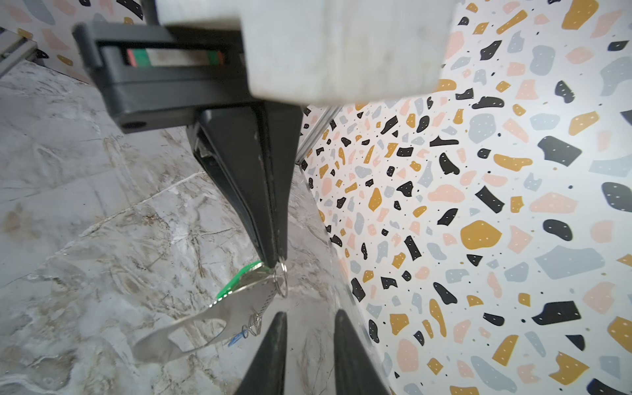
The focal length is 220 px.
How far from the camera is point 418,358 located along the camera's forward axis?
48.6 centimetres

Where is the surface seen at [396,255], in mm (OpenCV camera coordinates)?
(220, 145, 569)

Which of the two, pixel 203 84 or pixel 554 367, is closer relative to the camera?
pixel 203 84

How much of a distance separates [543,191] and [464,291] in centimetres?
22.4

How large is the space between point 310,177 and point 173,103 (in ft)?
2.63

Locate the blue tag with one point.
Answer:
(239, 337)

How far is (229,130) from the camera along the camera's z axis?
0.09 metres

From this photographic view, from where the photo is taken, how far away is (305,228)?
2.162 ft

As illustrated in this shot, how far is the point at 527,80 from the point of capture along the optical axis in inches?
17.33

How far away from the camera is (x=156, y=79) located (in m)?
0.07

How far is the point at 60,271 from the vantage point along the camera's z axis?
0.28m

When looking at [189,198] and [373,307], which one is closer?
[189,198]

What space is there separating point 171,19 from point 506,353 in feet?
1.95

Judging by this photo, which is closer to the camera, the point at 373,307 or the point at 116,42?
the point at 116,42

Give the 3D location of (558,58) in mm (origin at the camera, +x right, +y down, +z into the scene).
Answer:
(465, -240, 414)

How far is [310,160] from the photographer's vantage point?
897mm

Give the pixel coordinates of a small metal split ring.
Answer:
(282,280)

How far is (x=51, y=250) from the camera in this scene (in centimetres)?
29.1

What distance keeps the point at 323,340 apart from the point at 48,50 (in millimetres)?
850
